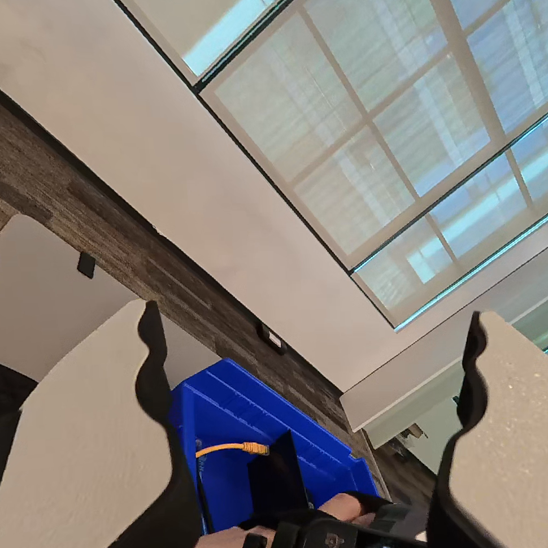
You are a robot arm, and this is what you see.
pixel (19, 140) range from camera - 243 cm.
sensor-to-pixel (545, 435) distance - 7 cm.
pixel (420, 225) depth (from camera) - 331 cm.
